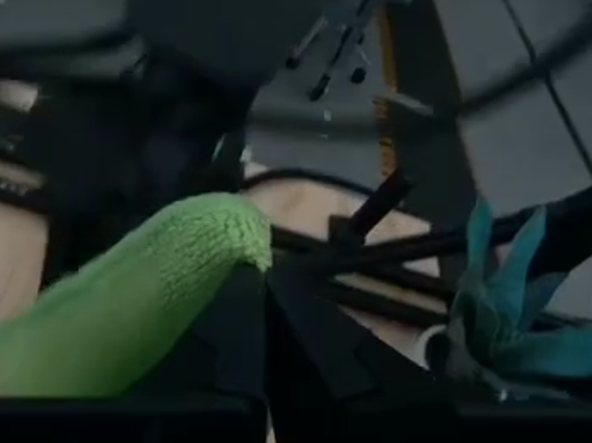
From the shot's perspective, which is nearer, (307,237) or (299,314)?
(299,314)

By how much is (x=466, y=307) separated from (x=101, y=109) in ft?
1.30

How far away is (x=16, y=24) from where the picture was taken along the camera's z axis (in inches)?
76.41

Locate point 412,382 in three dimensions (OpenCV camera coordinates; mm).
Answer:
(13, 18, 65)

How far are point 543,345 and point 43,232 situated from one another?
47.8 centimetres

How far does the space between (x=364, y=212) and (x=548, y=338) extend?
0.27 m

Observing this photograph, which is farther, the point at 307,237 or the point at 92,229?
the point at 307,237

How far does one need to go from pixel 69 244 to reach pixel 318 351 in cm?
23.0

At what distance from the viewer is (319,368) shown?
69mm

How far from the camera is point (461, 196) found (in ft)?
7.80

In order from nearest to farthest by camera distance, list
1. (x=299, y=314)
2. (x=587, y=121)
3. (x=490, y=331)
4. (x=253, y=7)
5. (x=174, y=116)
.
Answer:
(x=299, y=314) → (x=253, y=7) → (x=174, y=116) → (x=490, y=331) → (x=587, y=121)

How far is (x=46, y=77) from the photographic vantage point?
0.20 m

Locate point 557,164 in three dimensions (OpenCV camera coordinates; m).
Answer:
(1.275, -0.287, 2.920)

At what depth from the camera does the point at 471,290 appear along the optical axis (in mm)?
507

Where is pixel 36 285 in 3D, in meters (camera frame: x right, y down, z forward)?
(-0.249, 0.062, 0.504)

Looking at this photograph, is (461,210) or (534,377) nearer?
(534,377)

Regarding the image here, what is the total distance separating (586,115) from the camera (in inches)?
136.04

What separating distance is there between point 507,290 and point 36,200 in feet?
1.51

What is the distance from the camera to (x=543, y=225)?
52.3 centimetres

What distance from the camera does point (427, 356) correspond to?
568mm

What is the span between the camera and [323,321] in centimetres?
8.1

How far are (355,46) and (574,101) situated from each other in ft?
4.99

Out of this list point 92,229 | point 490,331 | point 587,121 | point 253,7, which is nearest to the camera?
point 253,7
